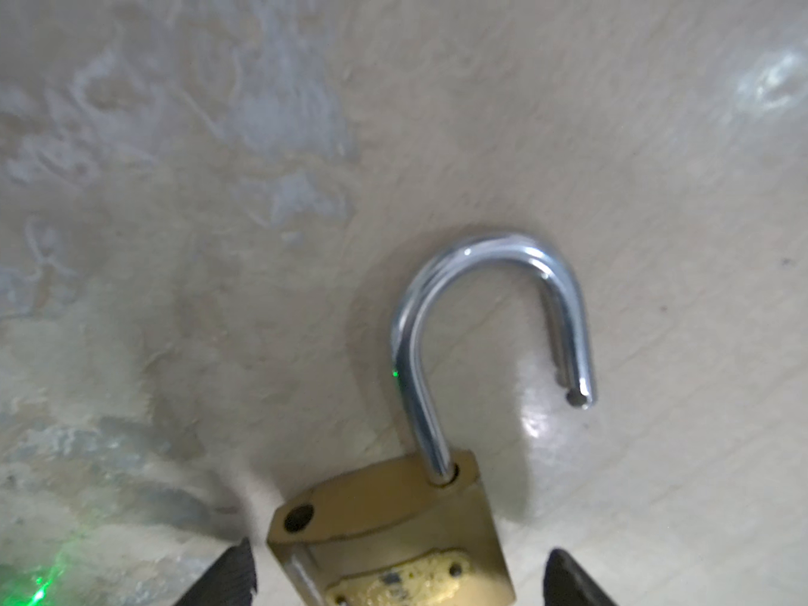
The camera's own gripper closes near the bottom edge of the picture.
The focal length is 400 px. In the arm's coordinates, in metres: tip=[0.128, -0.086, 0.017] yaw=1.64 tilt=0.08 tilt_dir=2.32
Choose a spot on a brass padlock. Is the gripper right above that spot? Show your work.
Brass padlock: at (392, 558)
Spot straight below the gripper: (394, 577)
Error right in the image: about 0.000 m
Error up in the image: about 0.013 m
Image right, in the arm's axes = (cos(yaw), sin(yaw)) = (cos(1.64), sin(1.64)) = (-0.069, 0.998)
Image up, in the arm's axes = (-sin(yaw), cos(yaw)) = (-0.998, -0.069)
Move = error right * image right + error up * image up = 0.000 * (-0.069, 0.998) + 0.013 * (-0.998, -0.069) = (-0.013, -0.001) m
New position = tip + move = (0.128, -0.086) + (-0.013, -0.001) = (0.115, -0.087) m
Length of the move = sqrt((-0.013)^2 + (-0.001)^2) = 0.013 m
Lined up (within 0.02 m)? 0.013 < 0.02, so yes
